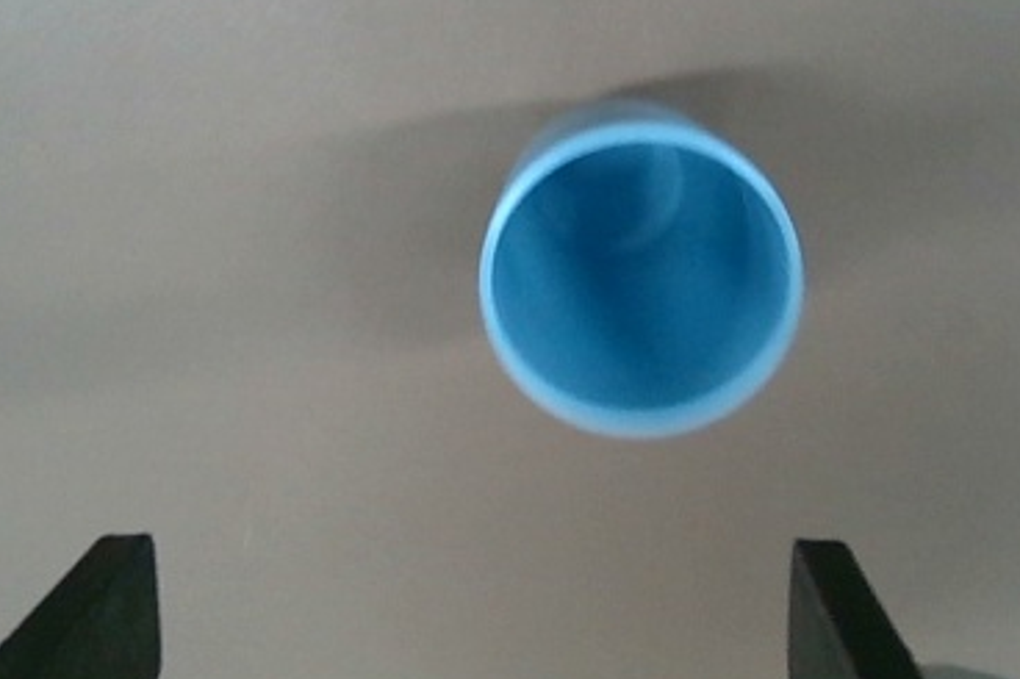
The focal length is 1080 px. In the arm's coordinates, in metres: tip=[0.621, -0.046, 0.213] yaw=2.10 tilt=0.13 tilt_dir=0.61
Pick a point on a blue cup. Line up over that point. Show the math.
Blue cup: at (638, 275)
Spot straight below the gripper: (503, 253)
Gap right in the image ~ 0.044 m
Gap up in the image ~ -0.004 m
Image right, in the arm's axes = (cos(yaw), sin(yaw)) = (cos(2.10), sin(2.10)) = (-0.505, 0.863)
Image up, in the arm's axes = (-sin(yaw), cos(yaw)) = (-0.863, -0.505)
Move = gap right * image right + gap up * image up = 0.044 * (-0.505, 0.863) + (-0.004) * (-0.863, -0.505) = (-0.019, 0.040) m
Target = tip + move = (0.621, -0.046) + (-0.019, 0.040) = (0.602, -0.006) m
Length of the move = sqrt((-0.019)**2 + 0.040**2) = 0.044 m
Already lined up (within 0.02 m)? 0.044 >= 0.02, so no
